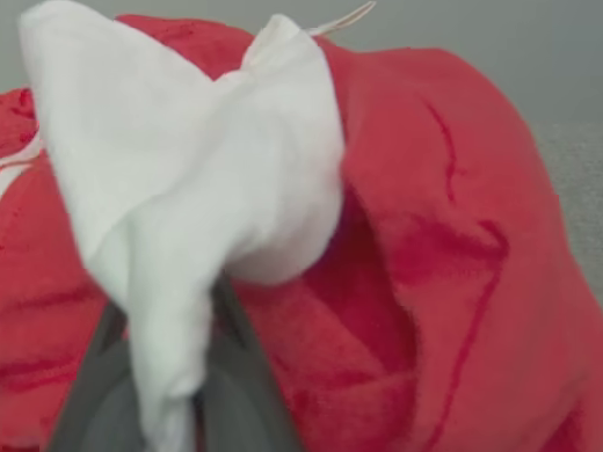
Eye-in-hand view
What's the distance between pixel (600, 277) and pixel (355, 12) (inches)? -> about 14.2 inches
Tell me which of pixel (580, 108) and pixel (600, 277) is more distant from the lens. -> pixel (580, 108)
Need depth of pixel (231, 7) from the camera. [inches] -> about 20.3 inches
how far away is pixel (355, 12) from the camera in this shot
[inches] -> about 19.1 inches
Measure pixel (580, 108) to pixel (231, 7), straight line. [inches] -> about 12.5 inches
